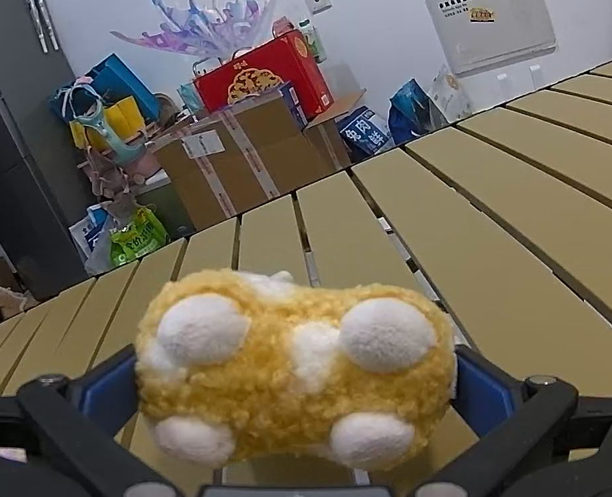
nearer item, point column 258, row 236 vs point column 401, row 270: Point column 401, row 270.
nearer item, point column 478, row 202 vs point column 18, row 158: Point column 478, row 202.
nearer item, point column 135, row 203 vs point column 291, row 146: Point column 291, row 146.
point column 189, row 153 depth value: 1.51 metres.
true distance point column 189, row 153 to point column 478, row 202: 1.31 metres.
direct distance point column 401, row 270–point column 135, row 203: 1.90 metres.
